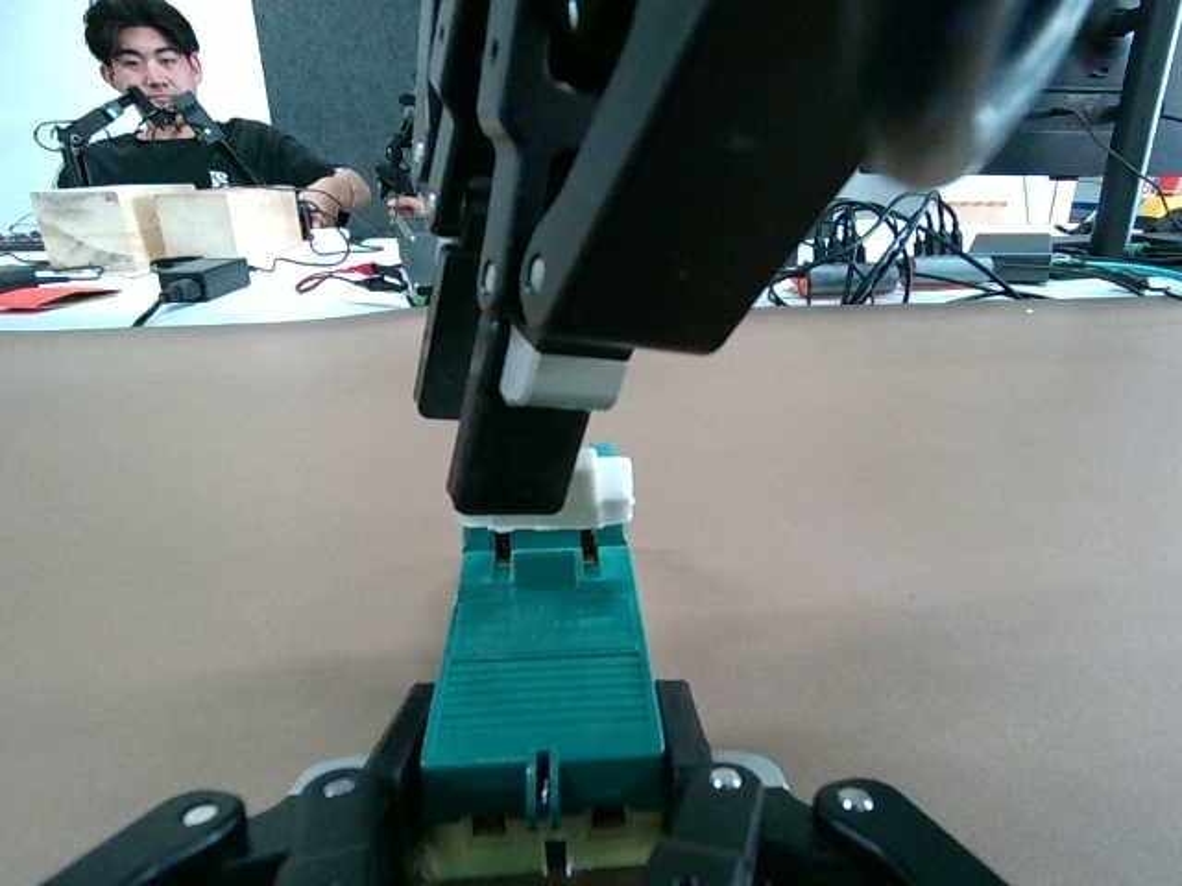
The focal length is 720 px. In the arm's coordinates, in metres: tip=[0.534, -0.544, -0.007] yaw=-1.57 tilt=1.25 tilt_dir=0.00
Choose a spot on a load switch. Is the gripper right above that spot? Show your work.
Load switch: pixel (543, 665)
Spot straight below the gripper: (551, 721)
Gap right in the picture ~ 0.000 m
Gap up in the picture ~ -0.015 m (measured parallel to the ground, though from here the point appears above the landing spot)
Picture right, in the arm's axes = (cos(yaw), sin(yaw)) = (cos(-1.57), sin(-1.57)) = (0.001, -1.000)
Picture up, in the arm's axes = (-sin(yaw), cos(yaw)) = (1.000, 0.001)
Move = gap right * picture right + gap up * picture up = 0.000 * (0.001, -1.000) + (-0.015) * (1.000, 0.001) = (-0.015, 0.000) m
Target = tip + move = (0.534, -0.544) + (-0.015, 0.000) = (0.519, -0.544) m
Length of the move = sqrt((-0.015)**2 + 0.000**2) = 0.015 m
Lined up (within 0.02 m)? 0.015 < 0.02, so yes
